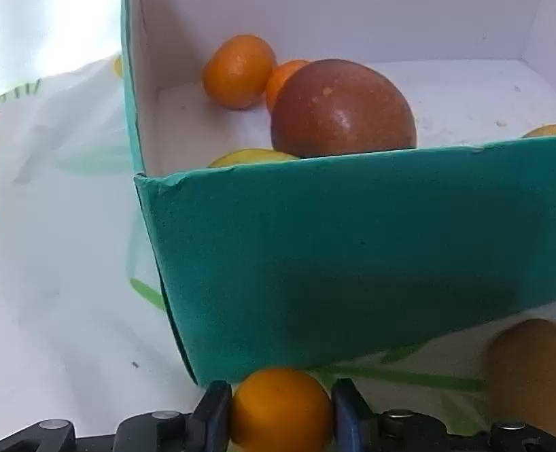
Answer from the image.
The spot at (253, 78) and the spot at (310, 119) differ in depth, and the closer of them is the spot at (310, 119).
In this image, the depth of the spot at (333, 325) is roughly 16 cm.
Relative to the camera, the spot at (115, 181) sits at a depth of 26 cm.
